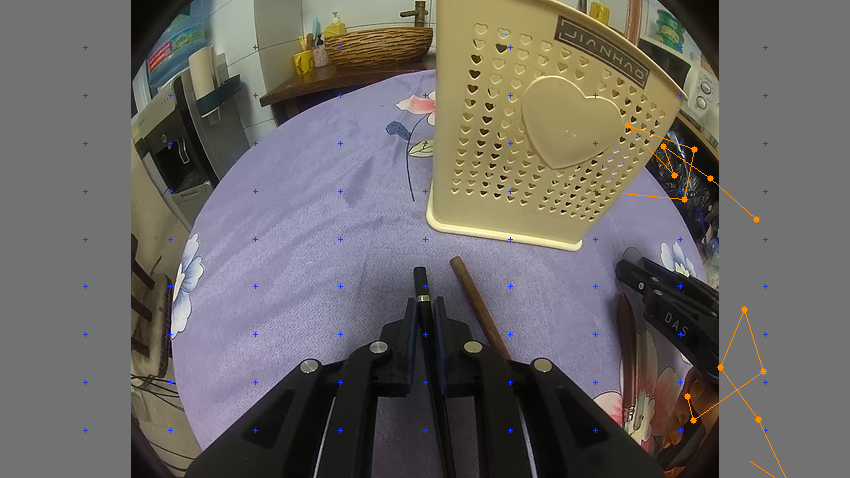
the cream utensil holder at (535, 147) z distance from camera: 9.5 centimeters.
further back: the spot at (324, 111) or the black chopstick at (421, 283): The spot at (324, 111).
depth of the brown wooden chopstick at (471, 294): 13.0 centimeters.
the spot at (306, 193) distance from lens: 17.8 centimeters.
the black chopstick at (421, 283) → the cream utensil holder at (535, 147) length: 9.8 centimeters.
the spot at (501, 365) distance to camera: 6.5 centimeters.
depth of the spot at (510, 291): 13.8 centimeters.
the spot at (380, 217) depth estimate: 16.5 centimeters.
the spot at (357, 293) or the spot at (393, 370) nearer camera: The spot at (393, 370).
